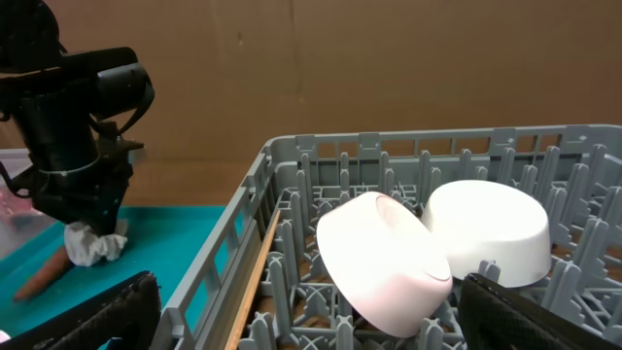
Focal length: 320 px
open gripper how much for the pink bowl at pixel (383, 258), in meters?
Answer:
The span of the pink bowl at pixel (383, 258) from edge to edge is 0.101 m.
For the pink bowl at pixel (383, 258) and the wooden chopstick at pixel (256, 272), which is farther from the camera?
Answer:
Between the pink bowl at pixel (383, 258) and the wooden chopstick at pixel (256, 272), the one lying at greater depth is the wooden chopstick.
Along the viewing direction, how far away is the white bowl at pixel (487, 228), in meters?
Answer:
The white bowl at pixel (487, 228) is at a depth of 0.251 m.
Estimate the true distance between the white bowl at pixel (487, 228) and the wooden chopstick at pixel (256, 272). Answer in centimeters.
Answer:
The white bowl at pixel (487, 228) and the wooden chopstick at pixel (256, 272) sit about 21.8 cm from each other.
